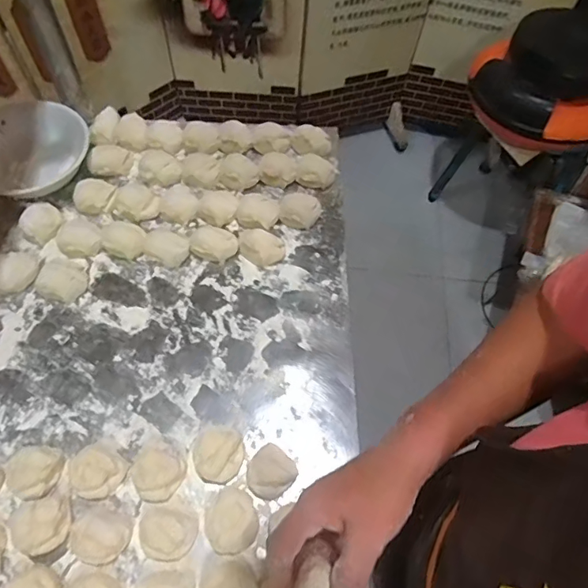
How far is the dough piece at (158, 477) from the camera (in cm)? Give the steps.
Edges: (157, 445), (157, 502)
Actual size ≈ 6.0 cm
Apparent size = 502 - 445 = 57 px
Focal length ≈ 470 px
Depth = focal length · actual size / apparent size = 470 · 6.0 / 57 = 49.5 cm
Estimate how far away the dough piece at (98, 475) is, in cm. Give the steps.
Edges: (68, 469), (128, 469)
Actual size ≈ 6.3 cm
Apparent size = 128 - 68 = 60 px
Depth = focal length · actual size / apparent size = 470 · 6.3 / 60 = 49.4 cm
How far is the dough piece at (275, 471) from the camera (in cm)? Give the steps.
Edges: (286, 454), (252, 492)
Actual size ≈ 5.4 cm
Apparent size = √((286 - 252)² + (492 - 454)²) = 51 px
Depth = focal length · actual size / apparent size = 470 · 5.4 / 51 = 49.8 cm
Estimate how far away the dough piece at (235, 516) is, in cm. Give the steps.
Edges: (231, 486), (231, 554)
Actual size ≈ 7.0 cm
Apparent size = 554 - 486 = 68 px
Depth = focal length · actual size / apparent size = 470 · 7.0 / 68 = 48.4 cm
